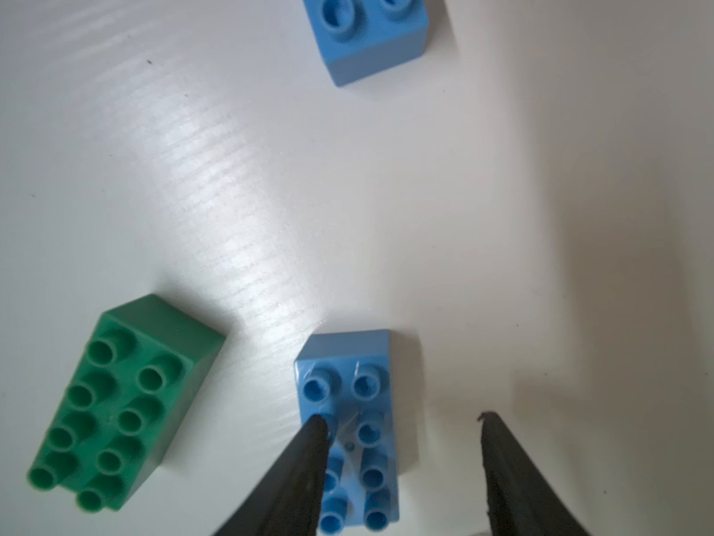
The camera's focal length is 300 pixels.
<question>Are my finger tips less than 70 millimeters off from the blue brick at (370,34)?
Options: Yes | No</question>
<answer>No</answer>
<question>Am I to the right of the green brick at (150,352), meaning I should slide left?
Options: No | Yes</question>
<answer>Yes</answer>
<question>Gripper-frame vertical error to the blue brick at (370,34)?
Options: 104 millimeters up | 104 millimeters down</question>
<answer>104 millimeters up</answer>
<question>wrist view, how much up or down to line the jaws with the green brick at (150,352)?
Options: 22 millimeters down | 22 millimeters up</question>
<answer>22 millimeters up</answer>
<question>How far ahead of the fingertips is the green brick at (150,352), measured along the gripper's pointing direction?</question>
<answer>10 millimeters</answer>
